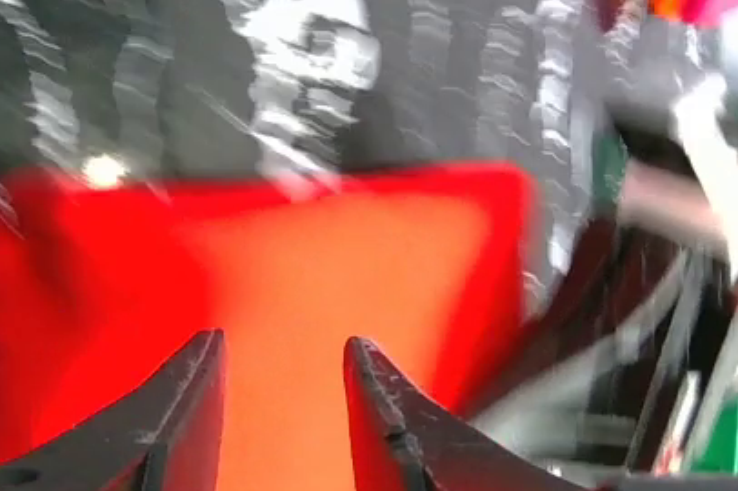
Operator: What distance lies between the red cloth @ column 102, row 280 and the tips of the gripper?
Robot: 6.3 cm
